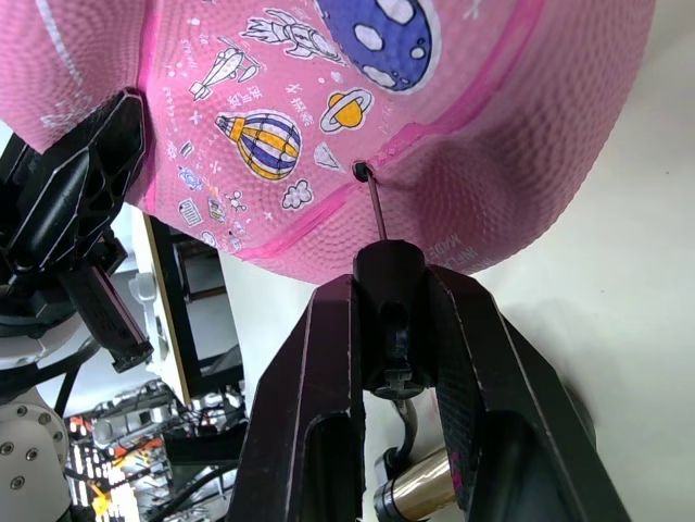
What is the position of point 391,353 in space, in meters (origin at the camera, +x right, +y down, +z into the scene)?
(0.009, 0.019, 0.082)

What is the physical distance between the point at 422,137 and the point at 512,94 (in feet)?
0.10

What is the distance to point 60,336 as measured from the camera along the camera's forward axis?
18.1cm

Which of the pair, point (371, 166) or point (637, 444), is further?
point (637, 444)

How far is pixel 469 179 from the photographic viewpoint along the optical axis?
94 millimetres

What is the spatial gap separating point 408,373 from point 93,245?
131 millimetres

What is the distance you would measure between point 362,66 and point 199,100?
0.07 m

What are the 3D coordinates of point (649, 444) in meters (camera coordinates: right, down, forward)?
(0.104, 0.065, 0.143)

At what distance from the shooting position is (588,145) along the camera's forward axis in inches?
2.93

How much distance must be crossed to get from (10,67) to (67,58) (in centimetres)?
1.3

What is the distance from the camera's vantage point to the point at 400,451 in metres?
0.28

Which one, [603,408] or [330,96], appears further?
[603,408]

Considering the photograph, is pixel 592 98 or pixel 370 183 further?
pixel 370 183

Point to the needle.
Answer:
(374, 203)

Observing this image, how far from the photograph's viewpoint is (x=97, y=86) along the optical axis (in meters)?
0.11

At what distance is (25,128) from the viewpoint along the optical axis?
0.11 m

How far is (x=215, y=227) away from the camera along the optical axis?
14.7 centimetres

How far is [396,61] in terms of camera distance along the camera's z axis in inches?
2.67
